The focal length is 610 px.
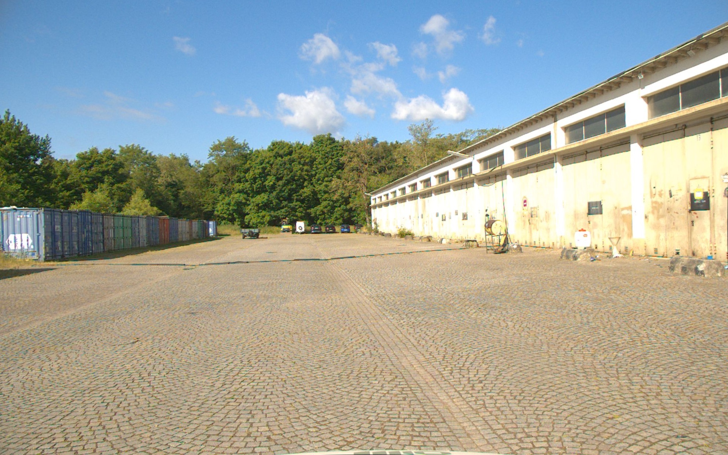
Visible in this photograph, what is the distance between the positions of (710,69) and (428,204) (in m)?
36.1

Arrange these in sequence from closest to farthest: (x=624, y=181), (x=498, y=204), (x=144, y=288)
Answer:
1. (x=144, y=288)
2. (x=624, y=181)
3. (x=498, y=204)

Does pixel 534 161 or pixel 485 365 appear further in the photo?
pixel 534 161

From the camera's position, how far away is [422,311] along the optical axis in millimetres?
10590

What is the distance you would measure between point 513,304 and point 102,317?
7.33 metres

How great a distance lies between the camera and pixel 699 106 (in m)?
16.6

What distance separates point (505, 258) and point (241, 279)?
388 inches

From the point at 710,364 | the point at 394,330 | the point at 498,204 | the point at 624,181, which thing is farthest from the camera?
the point at 498,204

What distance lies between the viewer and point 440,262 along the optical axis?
872 inches

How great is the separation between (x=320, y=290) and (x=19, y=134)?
67443 millimetres

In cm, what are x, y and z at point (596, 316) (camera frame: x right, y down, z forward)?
(332, 129, 897)

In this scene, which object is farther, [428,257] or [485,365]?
[428,257]

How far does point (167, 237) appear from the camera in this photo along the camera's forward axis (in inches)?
2400

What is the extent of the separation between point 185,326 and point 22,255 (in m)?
25.0

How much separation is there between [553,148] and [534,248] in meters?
4.72

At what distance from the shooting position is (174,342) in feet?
26.8

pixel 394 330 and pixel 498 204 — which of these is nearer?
pixel 394 330

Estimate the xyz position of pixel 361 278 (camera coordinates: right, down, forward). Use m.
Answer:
(-0.25, 1.52, 17.93)

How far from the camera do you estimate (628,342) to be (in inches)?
280

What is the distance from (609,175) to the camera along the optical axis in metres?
21.6

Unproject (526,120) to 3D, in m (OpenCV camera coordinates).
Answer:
(7.13, -4.50, 27.83)

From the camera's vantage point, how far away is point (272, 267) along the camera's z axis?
2420cm

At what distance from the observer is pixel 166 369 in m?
6.57
